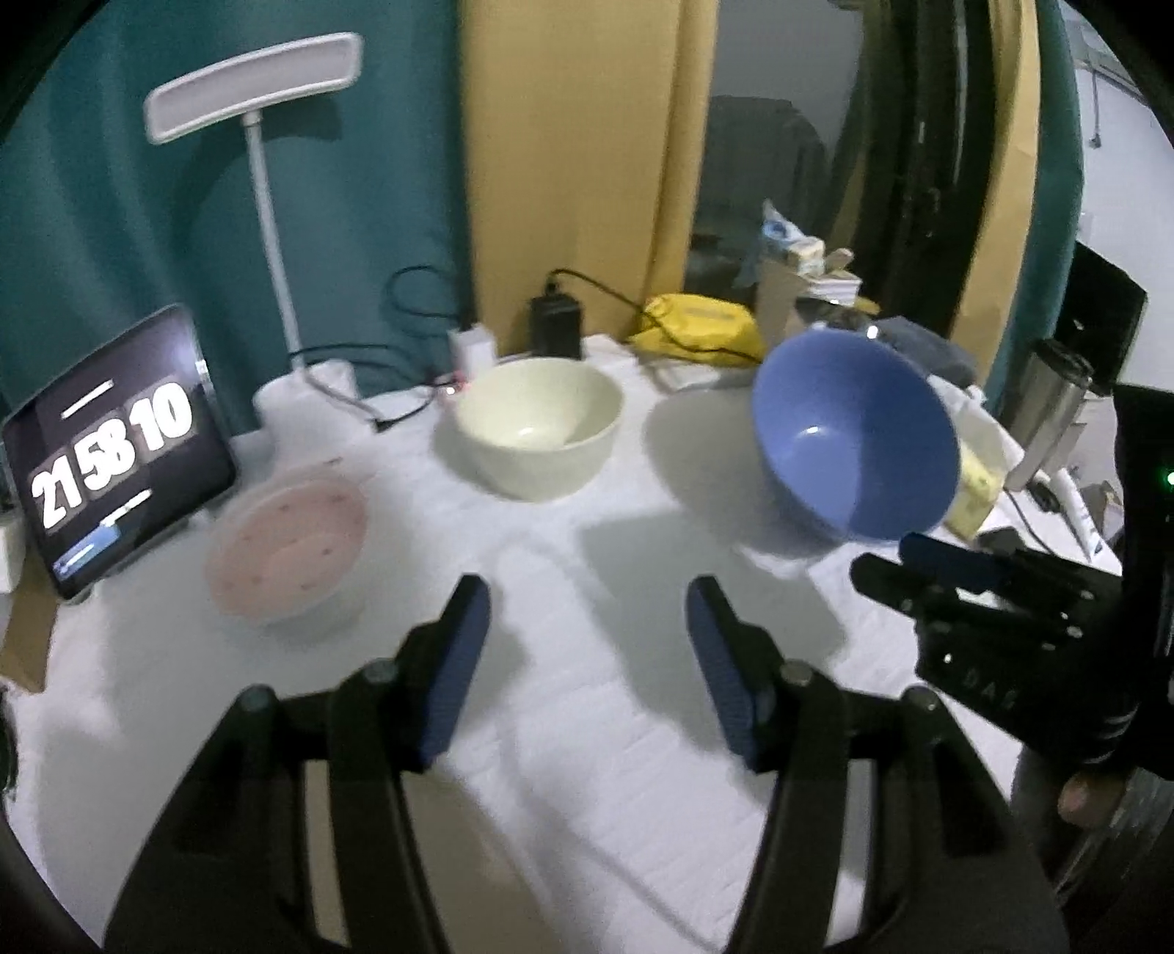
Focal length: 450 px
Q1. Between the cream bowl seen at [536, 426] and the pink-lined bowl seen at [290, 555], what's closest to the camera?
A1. The pink-lined bowl, I think.

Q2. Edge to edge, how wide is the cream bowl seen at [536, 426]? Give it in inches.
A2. 4.4 in or so.

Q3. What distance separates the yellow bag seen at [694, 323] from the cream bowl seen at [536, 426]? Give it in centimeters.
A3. About 19.1 cm apart.

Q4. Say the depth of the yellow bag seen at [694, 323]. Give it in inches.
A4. It's roughly 16.5 in from the lens.

